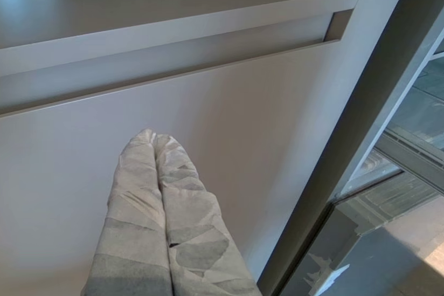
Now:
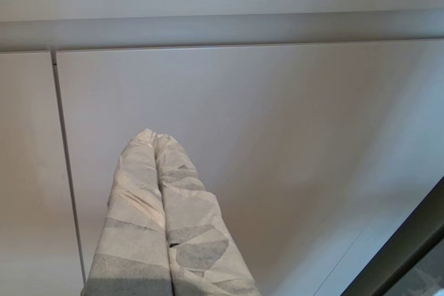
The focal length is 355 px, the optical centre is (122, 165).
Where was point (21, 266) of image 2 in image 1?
out of view
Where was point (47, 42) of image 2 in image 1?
out of view
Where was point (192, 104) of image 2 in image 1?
[20, 178]
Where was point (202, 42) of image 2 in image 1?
[4, 105]
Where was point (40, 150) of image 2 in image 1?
out of view
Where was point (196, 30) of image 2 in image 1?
out of view
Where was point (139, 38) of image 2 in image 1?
out of view
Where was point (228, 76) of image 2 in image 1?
[55, 137]
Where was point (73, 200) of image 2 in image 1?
out of view
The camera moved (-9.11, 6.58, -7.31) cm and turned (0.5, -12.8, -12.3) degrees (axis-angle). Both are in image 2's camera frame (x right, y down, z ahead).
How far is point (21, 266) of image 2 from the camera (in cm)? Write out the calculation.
In image 1: out of view, so can't triangulate
Estimated depth ≈ 53.3 cm
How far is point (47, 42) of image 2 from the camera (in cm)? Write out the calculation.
In image 1: out of view, so can't triangulate
Estimated depth ≈ 31.6 cm
